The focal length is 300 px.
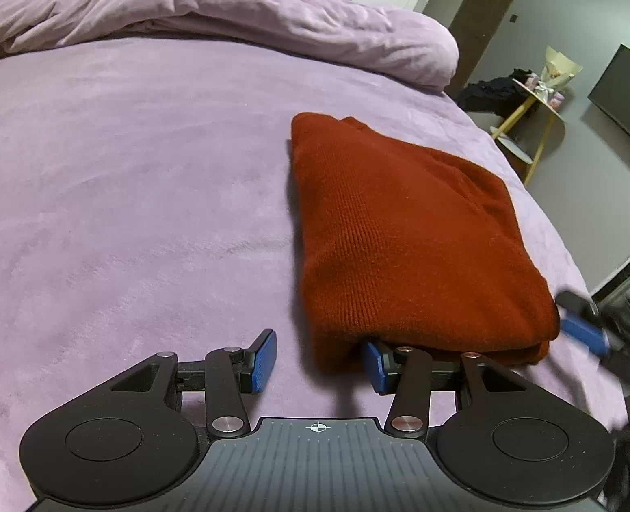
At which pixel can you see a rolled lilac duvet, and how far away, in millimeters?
(275,30), 531 millimeters

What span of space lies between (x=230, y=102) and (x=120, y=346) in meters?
0.311

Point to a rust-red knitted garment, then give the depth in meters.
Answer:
(401, 246), 0.147 meters

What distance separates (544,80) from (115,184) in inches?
84.25

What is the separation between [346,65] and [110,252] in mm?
668

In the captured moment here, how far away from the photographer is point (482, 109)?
1.785 metres

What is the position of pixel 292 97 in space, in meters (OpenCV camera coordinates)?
(-0.032, -0.225, 0.388)

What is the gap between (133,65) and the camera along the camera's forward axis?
363mm

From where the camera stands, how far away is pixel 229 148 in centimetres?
27.1

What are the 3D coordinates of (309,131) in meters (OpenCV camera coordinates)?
(-0.004, -0.100, 0.229)

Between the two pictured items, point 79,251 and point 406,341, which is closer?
point 406,341

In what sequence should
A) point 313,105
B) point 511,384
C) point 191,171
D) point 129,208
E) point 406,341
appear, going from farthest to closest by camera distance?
point 313,105 > point 191,171 > point 129,208 > point 406,341 > point 511,384

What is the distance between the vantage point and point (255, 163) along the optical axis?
26.7 centimetres

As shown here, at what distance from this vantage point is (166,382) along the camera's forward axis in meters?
0.074

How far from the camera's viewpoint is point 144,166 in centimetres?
22.6

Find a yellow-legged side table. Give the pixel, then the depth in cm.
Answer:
(512,118), 146.1 cm

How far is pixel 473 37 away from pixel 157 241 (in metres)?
3.467

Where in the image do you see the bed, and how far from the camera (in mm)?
(133, 196), 203 mm

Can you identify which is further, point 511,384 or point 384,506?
point 511,384

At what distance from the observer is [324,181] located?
0.614ft

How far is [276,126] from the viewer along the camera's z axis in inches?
12.58
